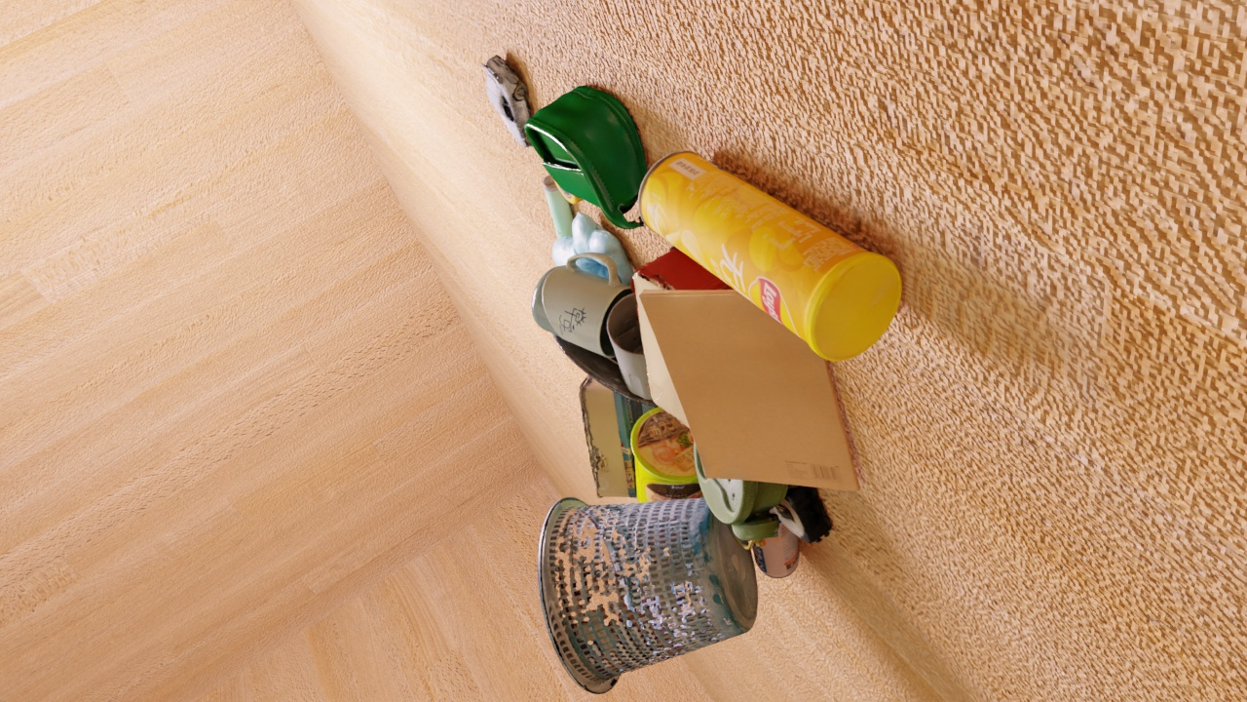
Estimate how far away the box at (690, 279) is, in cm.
83.0
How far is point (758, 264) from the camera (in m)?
0.58
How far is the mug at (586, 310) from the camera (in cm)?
102.2
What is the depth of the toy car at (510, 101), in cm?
103.9
